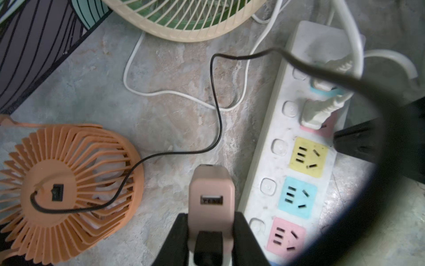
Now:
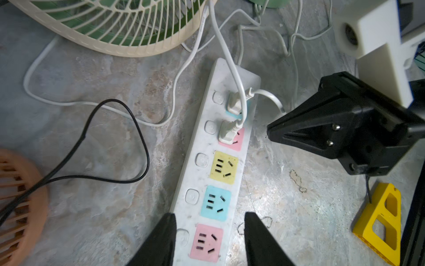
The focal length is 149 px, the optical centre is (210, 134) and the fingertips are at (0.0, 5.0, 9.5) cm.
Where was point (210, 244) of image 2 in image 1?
[289, 242]
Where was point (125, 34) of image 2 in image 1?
[197, 19]
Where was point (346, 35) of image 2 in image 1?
out of view
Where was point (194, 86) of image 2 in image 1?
[267, 63]
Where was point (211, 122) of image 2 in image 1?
[290, 103]
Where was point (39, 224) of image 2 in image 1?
[139, 192]
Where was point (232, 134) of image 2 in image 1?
[323, 116]
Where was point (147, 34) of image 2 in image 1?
[218, 12]
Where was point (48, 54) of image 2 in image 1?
[137, 51]
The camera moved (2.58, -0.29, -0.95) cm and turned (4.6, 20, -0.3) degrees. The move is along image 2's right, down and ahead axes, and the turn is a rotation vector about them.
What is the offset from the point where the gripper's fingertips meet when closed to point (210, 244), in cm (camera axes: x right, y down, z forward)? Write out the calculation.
In image 1: (289, 242)
Lens distortion: small
Without the rotation = (289, 242) rotated by (-4.6, -20, 0.3) degrees = (233, 248)
Disparity in x = 233 - 210 = 23 px
Pixels from centre = 233 - 210 = 23 px
Depth = (focal length * move right - pixels from centre * move ahead) / disparity = (149 * 2.58 - 23 * (-0.95)) / 23 = (384.42 - (-21.85)) / 23 = 406.27 / 23 = 17.7 cm
Right of the camera ≈ 0.0 cm
Down from the camera ≈ 12.3 cm
Offset = (right, down, depth) - fingertips = (0.0, 12.3, 17.7) - (0.0, 5.0, 9.5) = (0.0, 7.3, 8.2) cm
Between the fingers? no
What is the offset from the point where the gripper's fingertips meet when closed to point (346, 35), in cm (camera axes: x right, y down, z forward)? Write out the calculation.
In image 1: out of view, so can't triangulate
Estimated depth ≈ 12.4 cm
Right of the camera ≈ 11.4 cm
Down from the camera ≈ -7.8 cm
Offset = (right, down, depth) - fingertips = (11.4, -7.8, 12.4) - (0.0, 5.0, 9.5) = (11.4, -12.8, 2.9) cm
Between the fingers? no
